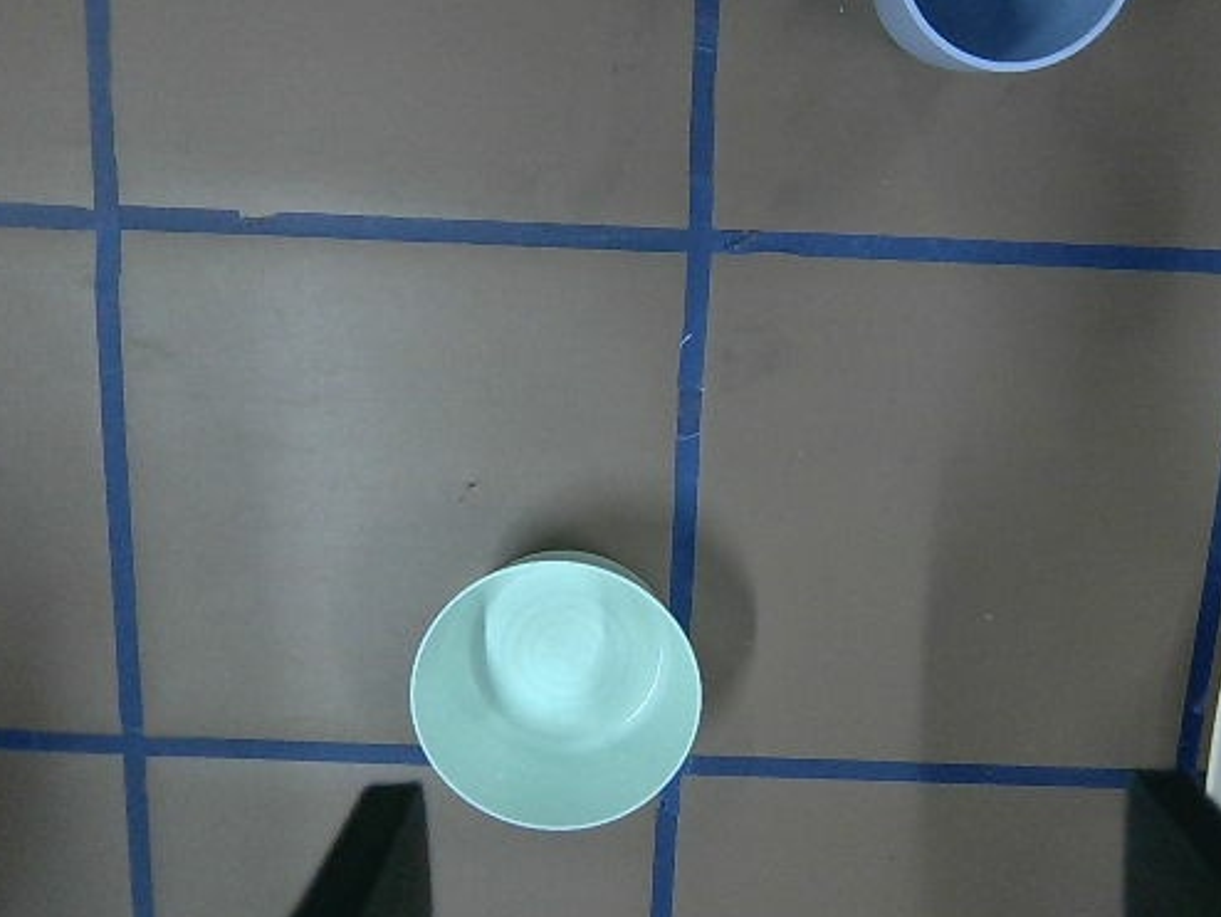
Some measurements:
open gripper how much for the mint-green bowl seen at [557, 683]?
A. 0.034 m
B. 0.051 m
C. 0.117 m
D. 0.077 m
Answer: C. 0.117 m
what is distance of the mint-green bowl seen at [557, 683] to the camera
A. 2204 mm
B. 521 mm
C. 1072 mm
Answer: B. 521 mm
